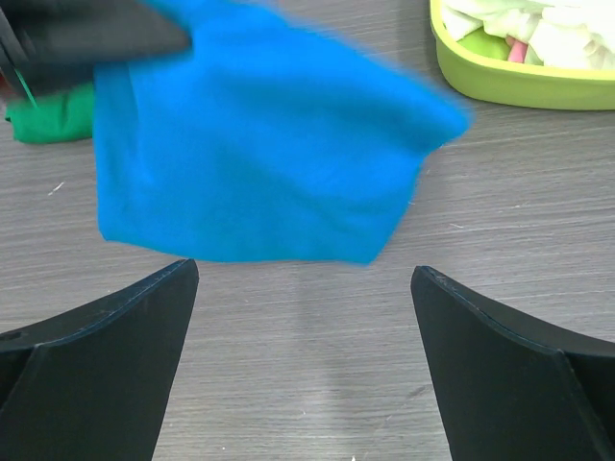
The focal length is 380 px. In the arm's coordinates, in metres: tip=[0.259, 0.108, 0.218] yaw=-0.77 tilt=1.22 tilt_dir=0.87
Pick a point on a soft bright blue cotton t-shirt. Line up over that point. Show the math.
Soft bright blue cotton t-shirt: pixel (265, 143)
Spot straight below the gripper: (343, 325)
Offset right in the picture ≈ -0.028 m
Offset up in the picture ≈ 0.083 m
Picture right, in the arm's axes = (cos(yaw), sin(yaw)) = (cos(-0.77), sin(-0.77)) = (0.718, -0.696)
Picture up, in the arm's axes = (-sin(yaw), cos(yaw)) = (0.696, 0.718)
Move = offset right × picture right + offset up × picture up = -0.028 × (0.718, -0.696) + 0.083 × (0.696, 0.718) = (0.038, 0.079) m
Goal = tip + move = (0.259, 0.108) + (0.038, 0.079) = (0.297, 0.187) m
Distance to move = √(0.038² + 0.079²) = 0.088 m
Lined up before moving (within 0.02 m)? 0.088 ≥ 0.02, so no
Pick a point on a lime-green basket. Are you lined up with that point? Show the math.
Lime-green basket: pixel (485, 79)
Spot straight below the gripper: (343, 325)
Offset right in the picture ≈ 0.138 m
Offset up in the picture ≈ 0.210 m
Picture right, in the arm's axes = (cos(yaw), sin(yaw)) = (cos(-0.77), sin(-0.77)) = (0.718, -0.696)
Picture up, in the arm's axes = (-sin(yaw), cos(yaw)) = (0.696, 0.718)
Move = offset right × picture right + offset up × picture up = 0.138 × (0.718, -0.696) + 0.210 × (0.696, 0.718) = (0.245, 0.055) m
Goal = tip + move = (0.259, 0.108) + (0.245, 0.055) = (0.504, 0.163) m
Distance to move = √(0.245² + 0.055²) = 0.251 m
Lined up (within 0.02 m)? 0.251 ≥ 0.02, so no
